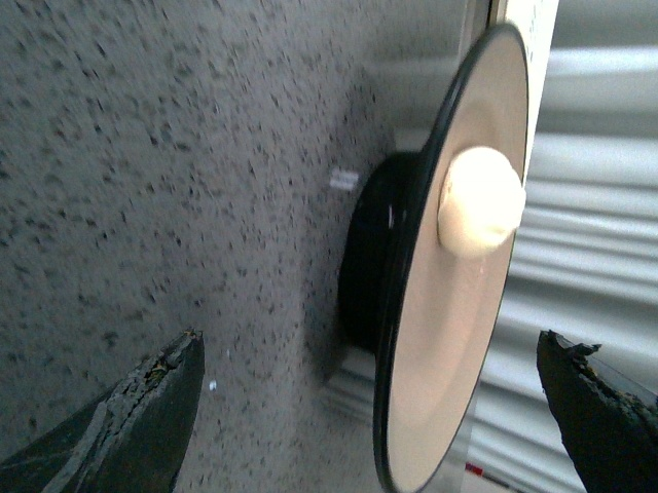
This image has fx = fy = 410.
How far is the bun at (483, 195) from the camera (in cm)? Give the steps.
Real size ≈ 5.6 cm
Endpoints: (467, 257), (495, 150)
Size in the image = √((495 - 467)² + (257 - 150)²) = 111 px
Depth = focal length × real size / size in the image = 410 × 5.6 / 111 = 20.7 cm
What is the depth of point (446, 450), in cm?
23.2
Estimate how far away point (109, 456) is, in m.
0.066
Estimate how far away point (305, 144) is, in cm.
14.7
